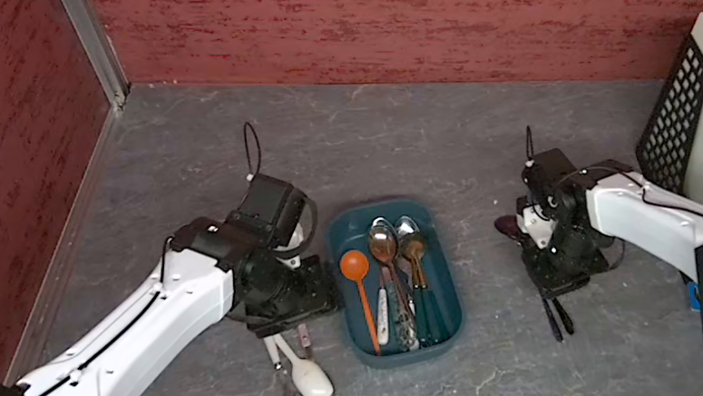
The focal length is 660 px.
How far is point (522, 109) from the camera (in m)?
1.216
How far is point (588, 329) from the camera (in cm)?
93.6
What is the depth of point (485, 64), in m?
1.231
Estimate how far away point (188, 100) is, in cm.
121.4
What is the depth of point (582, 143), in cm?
115.8
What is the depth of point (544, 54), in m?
1.208
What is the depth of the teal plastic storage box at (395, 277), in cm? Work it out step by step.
Real span ~ 23.8 cm
Endpoints: (377, 196), (413, 358)
Apparent span = sqrt((413 - 377)**2 + (358 - 196)**2) = 166 px
Distance = focal length * real span / apparent span = 660 * 23.8 / 166 = 94.6 cm
